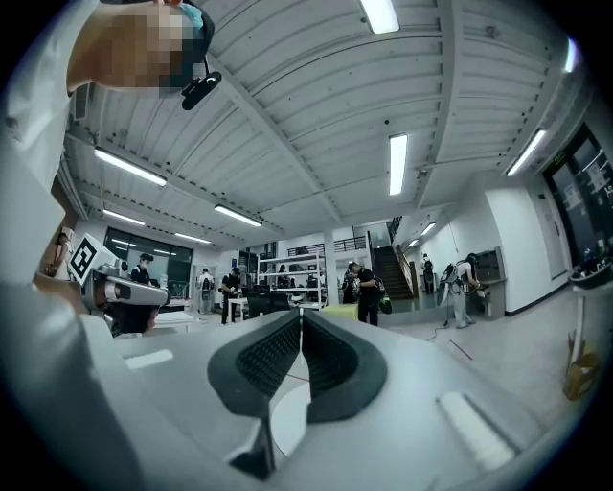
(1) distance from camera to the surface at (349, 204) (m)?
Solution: 3.522 meters.
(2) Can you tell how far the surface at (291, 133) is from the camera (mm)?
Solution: 1673 millimeters.
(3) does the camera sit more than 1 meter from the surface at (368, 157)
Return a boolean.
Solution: True
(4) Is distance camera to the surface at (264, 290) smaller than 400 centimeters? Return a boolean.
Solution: True
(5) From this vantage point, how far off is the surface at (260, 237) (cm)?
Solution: 539.4 centimeters.
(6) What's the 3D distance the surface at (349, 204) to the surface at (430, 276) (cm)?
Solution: 419.6 centimeters.
